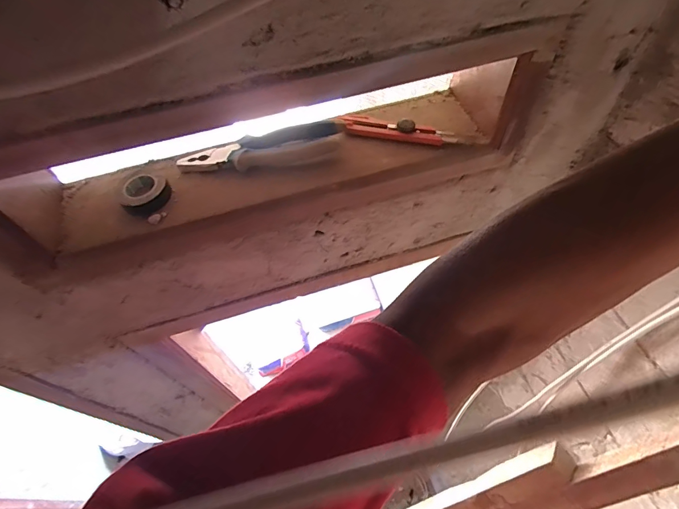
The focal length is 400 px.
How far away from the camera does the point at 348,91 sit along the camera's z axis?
1.236 feet

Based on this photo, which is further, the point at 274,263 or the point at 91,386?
the point at 91,386

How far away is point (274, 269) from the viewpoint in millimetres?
569

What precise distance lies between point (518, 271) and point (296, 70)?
0.819ft

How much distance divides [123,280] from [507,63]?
49.7cm

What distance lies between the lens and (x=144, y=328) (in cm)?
60.1

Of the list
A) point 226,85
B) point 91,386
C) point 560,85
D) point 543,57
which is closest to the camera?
point 226,85

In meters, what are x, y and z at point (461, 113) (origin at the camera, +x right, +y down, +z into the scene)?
(0.159, -0.185, 0.522)

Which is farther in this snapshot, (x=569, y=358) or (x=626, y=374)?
(x=569, y=358)

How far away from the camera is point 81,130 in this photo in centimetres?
32.5

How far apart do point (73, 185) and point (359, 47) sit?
391 millimetres

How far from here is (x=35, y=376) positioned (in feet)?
2.101

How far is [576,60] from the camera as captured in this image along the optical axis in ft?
1.368

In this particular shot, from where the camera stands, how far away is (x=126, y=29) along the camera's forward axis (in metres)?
0.317

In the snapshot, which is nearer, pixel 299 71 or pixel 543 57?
pixel 299 71

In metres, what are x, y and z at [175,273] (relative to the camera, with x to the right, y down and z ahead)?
(-0.205, 0.023, 0.501)

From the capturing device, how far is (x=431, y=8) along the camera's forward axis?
12.82 inches

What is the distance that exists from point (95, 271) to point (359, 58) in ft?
1.192

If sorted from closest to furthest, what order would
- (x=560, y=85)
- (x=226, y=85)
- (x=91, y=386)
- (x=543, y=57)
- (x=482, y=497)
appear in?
(x=226, y=85), (x=543, y=57), (x=560, y=85), (x=482, y=497), (x=91, y=386)

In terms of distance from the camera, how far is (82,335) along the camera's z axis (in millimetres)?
570

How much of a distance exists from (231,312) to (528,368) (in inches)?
28.56

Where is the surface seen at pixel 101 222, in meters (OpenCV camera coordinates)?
(-0.275, -0.036, 0.461)

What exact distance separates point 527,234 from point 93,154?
1.141 ft
